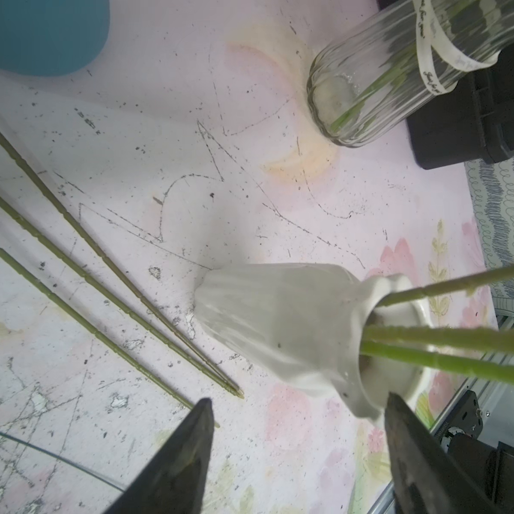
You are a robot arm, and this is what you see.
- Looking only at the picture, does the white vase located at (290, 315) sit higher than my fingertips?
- yes
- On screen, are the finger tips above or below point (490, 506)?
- above
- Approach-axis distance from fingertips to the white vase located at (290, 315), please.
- 0.036 meters
